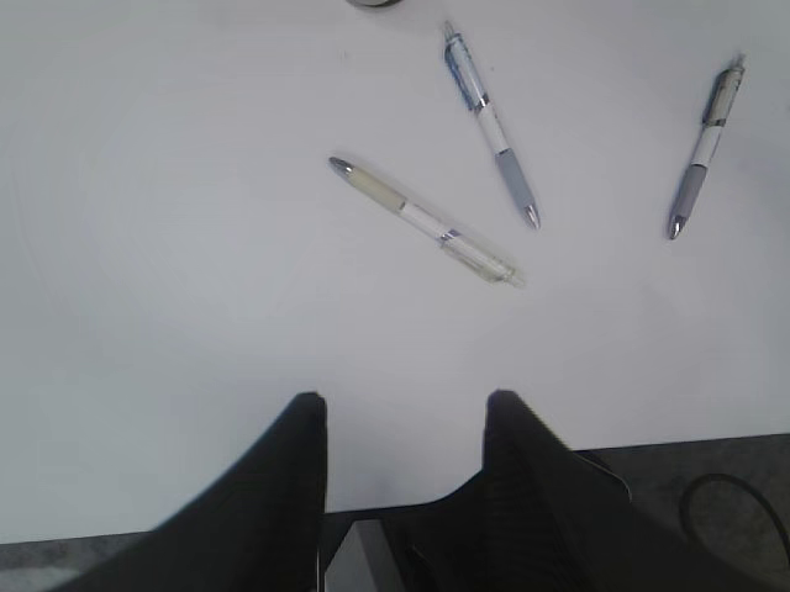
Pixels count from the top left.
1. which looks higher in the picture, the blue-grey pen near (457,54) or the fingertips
The blue-grey pen near (457,54).
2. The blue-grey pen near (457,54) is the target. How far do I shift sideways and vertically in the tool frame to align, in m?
0.036 metres right; 0.065 metres up.
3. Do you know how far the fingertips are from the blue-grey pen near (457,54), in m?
0.327 metres.
